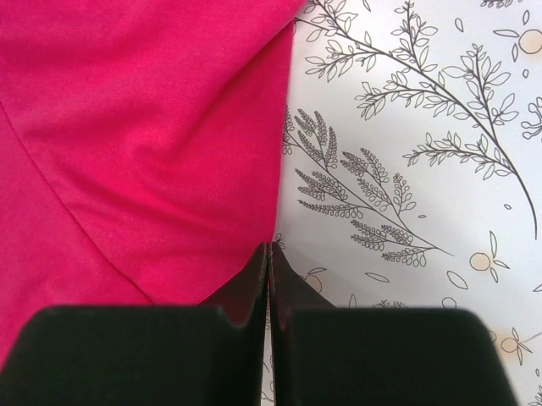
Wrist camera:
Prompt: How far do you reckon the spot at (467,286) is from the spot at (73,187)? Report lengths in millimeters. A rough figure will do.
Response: They're about 188 millimetres apart.

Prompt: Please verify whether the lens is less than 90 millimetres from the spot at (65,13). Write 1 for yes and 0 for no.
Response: 0

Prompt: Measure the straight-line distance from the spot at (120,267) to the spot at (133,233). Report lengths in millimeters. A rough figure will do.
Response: Roughly 19 millimetres in a straight line.

